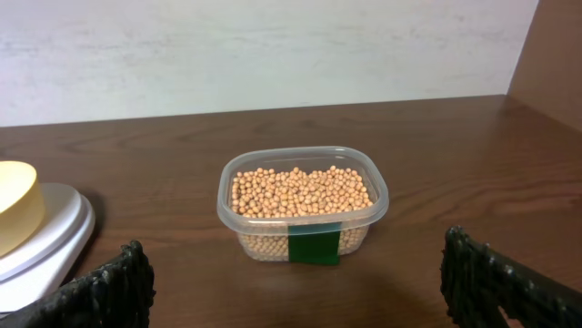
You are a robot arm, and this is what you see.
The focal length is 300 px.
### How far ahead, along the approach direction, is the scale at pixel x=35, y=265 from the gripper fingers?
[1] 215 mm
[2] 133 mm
[2]

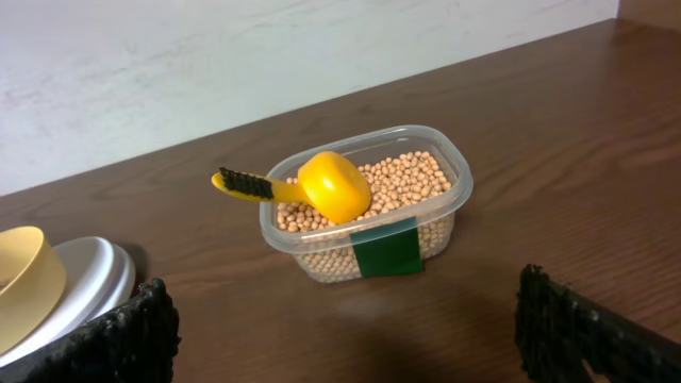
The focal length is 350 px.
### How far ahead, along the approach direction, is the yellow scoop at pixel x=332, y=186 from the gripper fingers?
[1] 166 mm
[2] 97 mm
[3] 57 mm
[1]

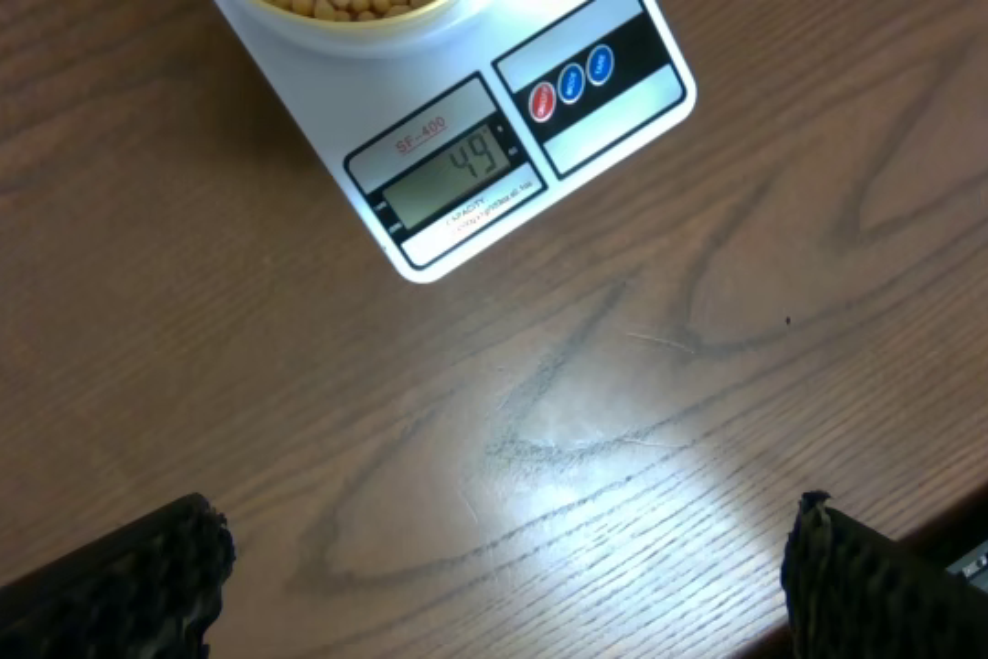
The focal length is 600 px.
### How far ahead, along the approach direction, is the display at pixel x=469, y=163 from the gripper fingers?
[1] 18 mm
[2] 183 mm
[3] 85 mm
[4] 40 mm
[2]

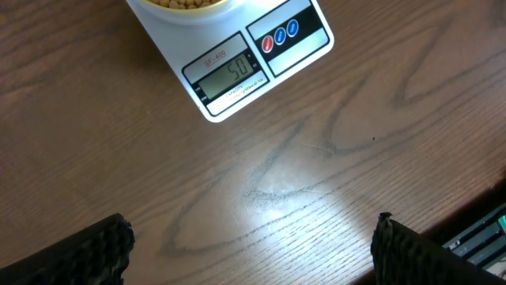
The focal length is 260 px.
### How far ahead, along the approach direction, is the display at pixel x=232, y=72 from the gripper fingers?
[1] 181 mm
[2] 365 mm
[1]

